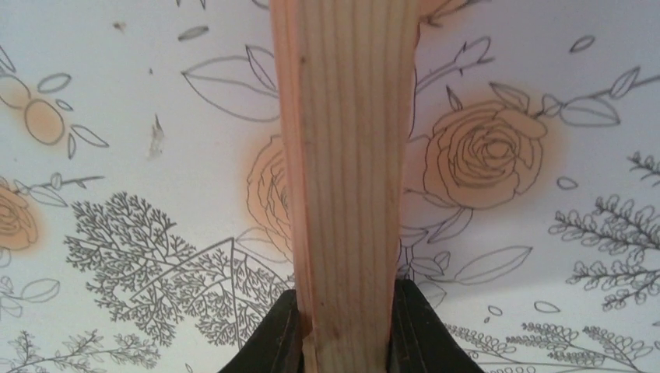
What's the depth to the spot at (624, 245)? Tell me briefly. I'd say 8.1 cm.
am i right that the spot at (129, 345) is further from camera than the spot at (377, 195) yes
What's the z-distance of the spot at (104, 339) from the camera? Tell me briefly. Roughly 12.5 cm.
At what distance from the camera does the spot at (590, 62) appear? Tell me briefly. The camera is 6.6 cm from the spot at (590, 62).
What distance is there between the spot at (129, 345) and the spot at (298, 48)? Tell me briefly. Just about 12.6 cm.
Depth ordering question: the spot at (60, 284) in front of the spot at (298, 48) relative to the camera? no
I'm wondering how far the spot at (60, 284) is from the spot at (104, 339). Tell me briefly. My estimate is 2.7 cm.
